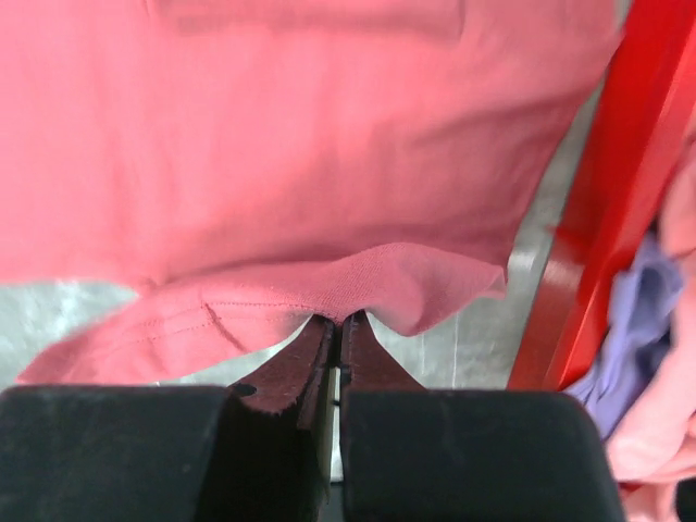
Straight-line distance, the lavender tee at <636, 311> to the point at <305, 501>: 18 centimeters.
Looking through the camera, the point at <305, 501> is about 7 centimeters away.
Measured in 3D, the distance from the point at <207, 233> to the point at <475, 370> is 20 centimeters.
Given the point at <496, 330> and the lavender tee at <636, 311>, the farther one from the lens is the point at <496, 330>.
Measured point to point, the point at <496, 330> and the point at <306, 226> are 15 centimeters apart.
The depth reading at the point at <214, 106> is 22 centimeters.
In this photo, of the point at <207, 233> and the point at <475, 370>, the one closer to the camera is the point at <207, 233>.
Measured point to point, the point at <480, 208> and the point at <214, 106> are 16 centimeters apart.
